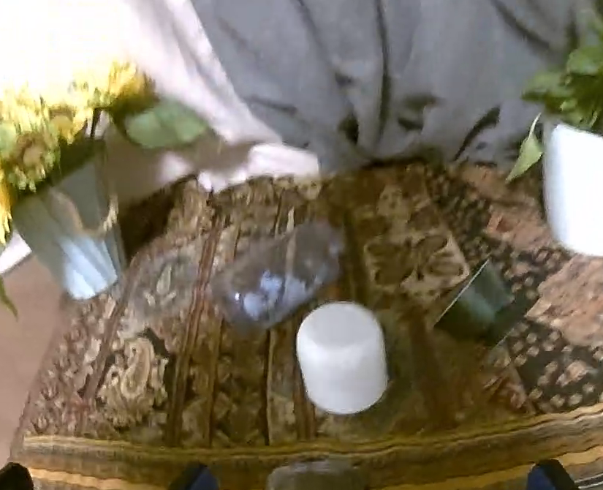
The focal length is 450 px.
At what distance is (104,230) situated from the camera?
1.623 feet

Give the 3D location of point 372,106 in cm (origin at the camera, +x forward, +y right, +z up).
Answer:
(54.0, 8.2, 17.6)

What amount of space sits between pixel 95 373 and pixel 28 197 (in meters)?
0.197

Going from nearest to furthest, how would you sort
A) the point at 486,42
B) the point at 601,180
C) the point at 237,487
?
1. the point at 237,487
2. the point at 601,180
3. the point at 486,42

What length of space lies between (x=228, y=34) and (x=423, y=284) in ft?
1.148

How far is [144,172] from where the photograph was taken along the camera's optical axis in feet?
2.014

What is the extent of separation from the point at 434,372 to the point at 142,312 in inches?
12.54

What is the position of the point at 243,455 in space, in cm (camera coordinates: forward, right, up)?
(30.6, -4.7, -15.3)

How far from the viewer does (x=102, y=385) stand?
394 mm

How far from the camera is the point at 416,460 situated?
0.276 meters

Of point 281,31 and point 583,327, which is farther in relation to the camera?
point 281,31

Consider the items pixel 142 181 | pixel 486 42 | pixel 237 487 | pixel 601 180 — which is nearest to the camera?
pixel 237 487

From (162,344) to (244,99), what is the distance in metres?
0.292

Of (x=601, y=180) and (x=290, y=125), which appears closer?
(x=601, y=180)

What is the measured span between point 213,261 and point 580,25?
0.506 metres

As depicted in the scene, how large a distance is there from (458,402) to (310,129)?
1.269 ft

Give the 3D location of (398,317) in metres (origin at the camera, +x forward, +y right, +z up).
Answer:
(0.398, 0.088, -0.065)

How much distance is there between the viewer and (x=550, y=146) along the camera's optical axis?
40.4 centimetres

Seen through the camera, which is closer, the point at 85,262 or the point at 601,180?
the point at 601,180

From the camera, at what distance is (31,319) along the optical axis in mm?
522

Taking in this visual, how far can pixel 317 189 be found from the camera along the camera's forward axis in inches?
24.47

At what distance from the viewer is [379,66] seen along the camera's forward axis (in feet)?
1.660

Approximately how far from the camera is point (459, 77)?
499mm
